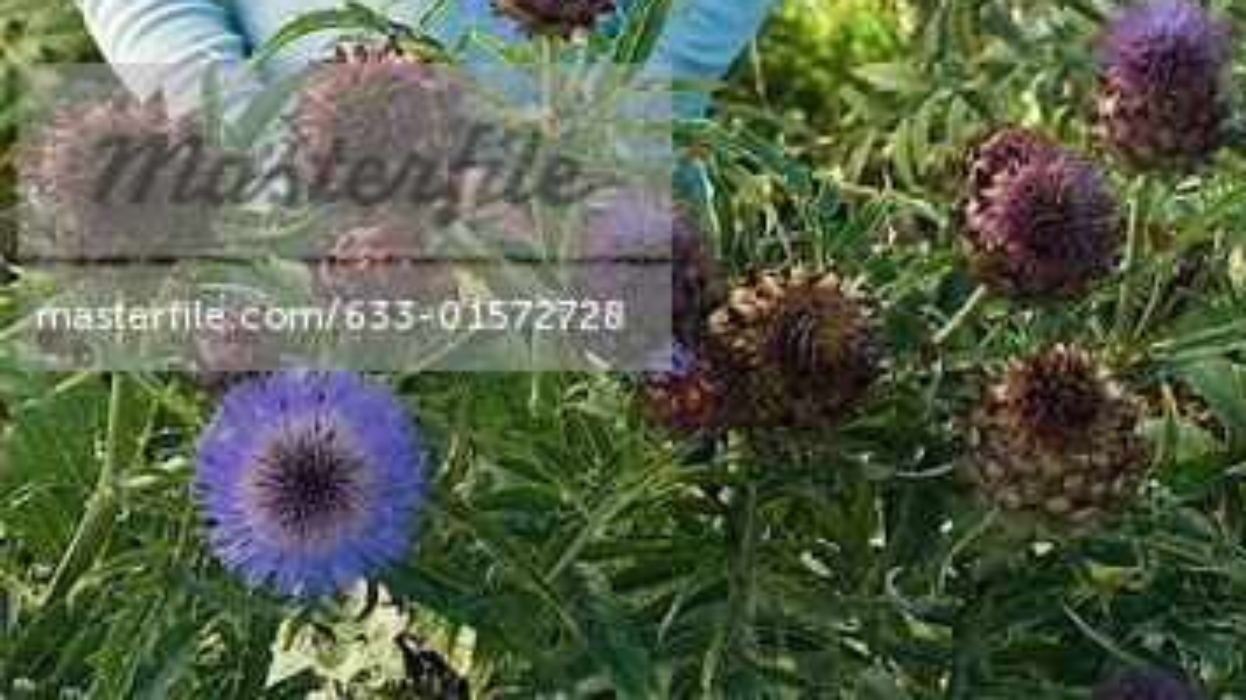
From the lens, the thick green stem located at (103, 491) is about 7.7 feet away.
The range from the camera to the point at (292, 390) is 7.4 feet.
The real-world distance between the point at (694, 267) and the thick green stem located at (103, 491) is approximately 1.1 feet.
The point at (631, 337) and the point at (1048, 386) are 0.7 feet apart.
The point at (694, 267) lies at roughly 7.6 feet from the camera.
